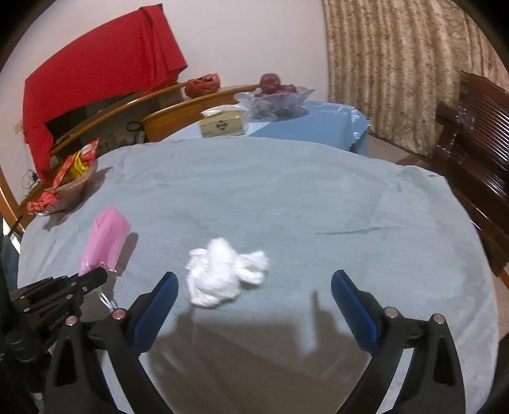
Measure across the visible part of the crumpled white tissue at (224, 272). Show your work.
Real span ≈ 4.8 cm
Opposite edges: (209, 241), (237, 296)
Span in pixels = √((237 − 209)² + (296 − 241)²) = 62 px
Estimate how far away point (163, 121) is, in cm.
98.0
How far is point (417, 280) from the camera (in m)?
0.127
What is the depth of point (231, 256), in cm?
14.3
